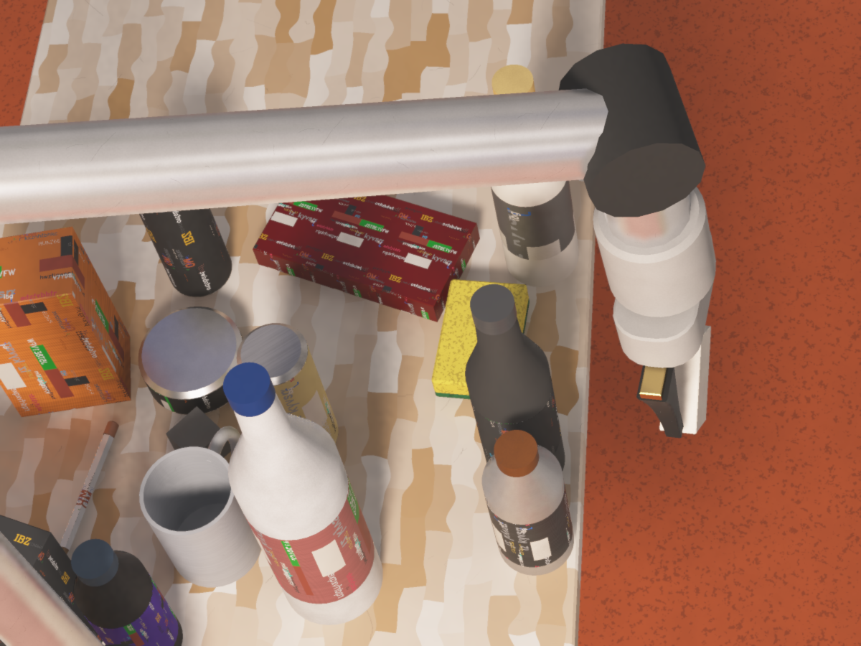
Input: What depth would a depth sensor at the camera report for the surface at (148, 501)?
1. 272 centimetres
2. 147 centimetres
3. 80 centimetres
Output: 2
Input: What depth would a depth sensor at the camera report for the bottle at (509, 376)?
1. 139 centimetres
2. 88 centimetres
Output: 1
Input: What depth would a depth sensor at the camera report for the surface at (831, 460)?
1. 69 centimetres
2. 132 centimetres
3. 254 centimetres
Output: 3
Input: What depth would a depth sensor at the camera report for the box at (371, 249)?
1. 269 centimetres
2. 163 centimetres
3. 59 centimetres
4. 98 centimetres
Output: 2
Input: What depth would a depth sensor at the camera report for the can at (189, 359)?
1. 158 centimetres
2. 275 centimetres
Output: 1
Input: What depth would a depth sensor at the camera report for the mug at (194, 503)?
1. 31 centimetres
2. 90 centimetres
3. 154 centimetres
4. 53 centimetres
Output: 3
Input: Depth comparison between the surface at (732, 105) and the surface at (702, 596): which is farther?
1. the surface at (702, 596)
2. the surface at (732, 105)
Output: 2
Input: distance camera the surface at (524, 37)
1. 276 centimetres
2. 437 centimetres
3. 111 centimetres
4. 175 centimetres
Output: 4
